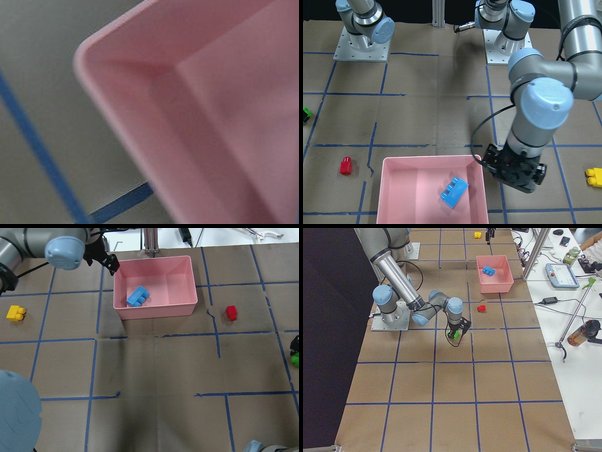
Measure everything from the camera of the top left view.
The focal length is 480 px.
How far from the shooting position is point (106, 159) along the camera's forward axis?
0.348 meters

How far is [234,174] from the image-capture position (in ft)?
1.066

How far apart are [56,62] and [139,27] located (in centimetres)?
12.5

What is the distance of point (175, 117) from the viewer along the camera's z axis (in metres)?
0.337

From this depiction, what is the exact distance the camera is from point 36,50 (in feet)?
1.202

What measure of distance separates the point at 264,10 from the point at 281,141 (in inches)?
3.58

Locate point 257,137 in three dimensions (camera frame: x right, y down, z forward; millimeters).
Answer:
(74, 17, 323)

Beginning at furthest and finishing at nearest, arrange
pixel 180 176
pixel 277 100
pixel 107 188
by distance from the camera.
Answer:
pixel 107 188 > pixel 277 100 > pixel 180 176

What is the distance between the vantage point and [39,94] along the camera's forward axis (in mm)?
363

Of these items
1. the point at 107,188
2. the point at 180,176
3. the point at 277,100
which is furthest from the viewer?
the point at 107,188

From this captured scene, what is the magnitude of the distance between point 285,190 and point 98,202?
134 millimetres

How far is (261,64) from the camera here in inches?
12.82

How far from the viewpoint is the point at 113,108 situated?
0.242 meters

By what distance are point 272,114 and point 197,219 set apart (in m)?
0.110

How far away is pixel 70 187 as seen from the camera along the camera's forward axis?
35.3 centimetres

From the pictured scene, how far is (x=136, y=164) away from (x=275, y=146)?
0.328 feet

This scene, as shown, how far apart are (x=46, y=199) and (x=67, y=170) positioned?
0.088 feet

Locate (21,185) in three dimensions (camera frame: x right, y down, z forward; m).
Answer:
(-0.093, 0.054, 0.362)

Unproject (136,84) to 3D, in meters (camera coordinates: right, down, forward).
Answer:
(-0.008, -0.018, 0.319)

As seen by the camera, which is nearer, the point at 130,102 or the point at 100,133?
the point at 130,102

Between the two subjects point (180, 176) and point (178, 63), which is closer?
point (180, 176)

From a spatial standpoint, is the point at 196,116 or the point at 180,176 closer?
the point at 180,176

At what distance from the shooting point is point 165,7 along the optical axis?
248 millimetres
